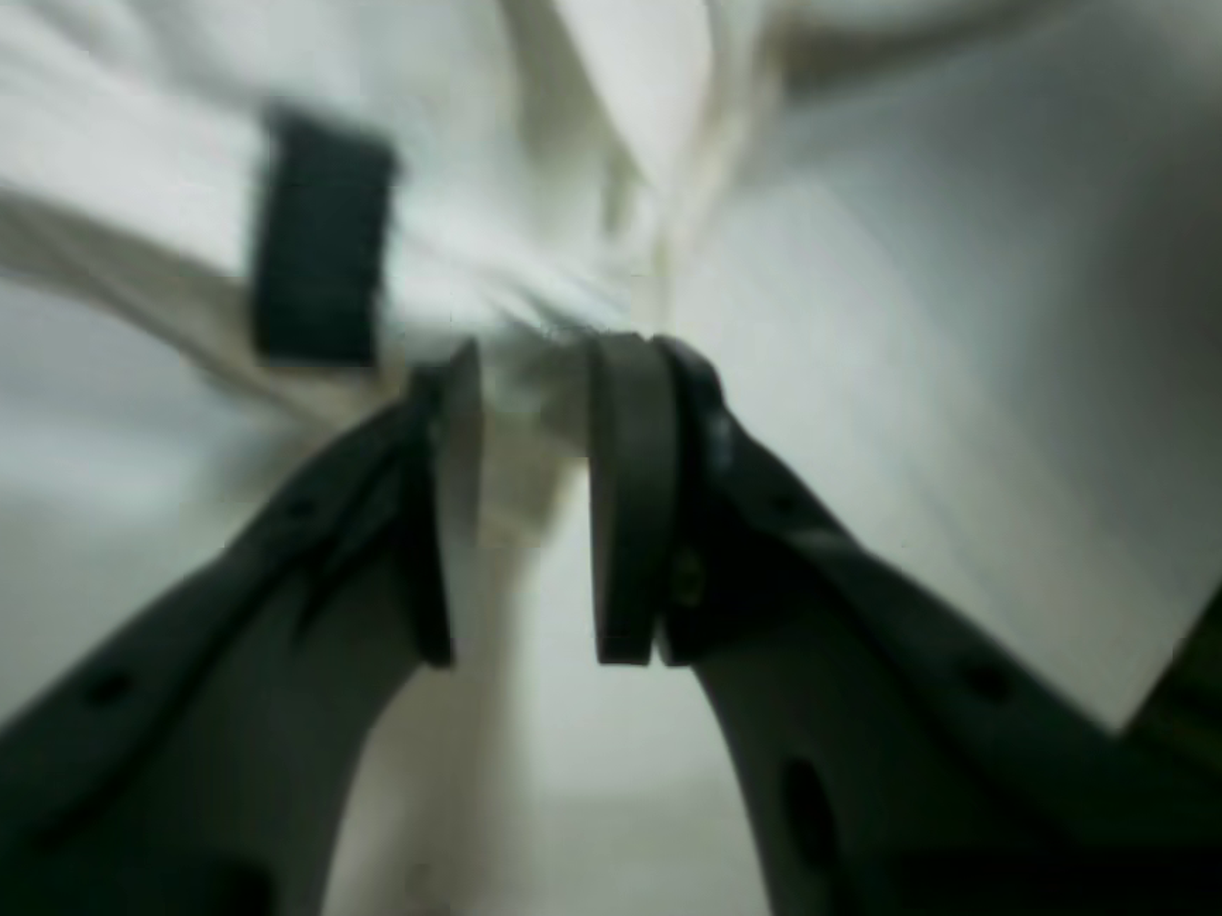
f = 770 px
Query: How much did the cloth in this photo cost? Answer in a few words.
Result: Can't tell from the photo.
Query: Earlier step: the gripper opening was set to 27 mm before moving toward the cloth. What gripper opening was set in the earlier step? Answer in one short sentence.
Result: The gripper opening was set to 27 mm.
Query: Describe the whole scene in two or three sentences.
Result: A dark two-fingered gripper reaches in from the bottom of a blurry photo. Beyond its fingertips is a crumpled white cloth with a dark rectangular patch on it, resting on a pale surface. The bottom right corner is dark.
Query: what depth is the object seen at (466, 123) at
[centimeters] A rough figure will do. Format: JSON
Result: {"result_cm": 12}
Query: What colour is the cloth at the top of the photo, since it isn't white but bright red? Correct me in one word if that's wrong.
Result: White
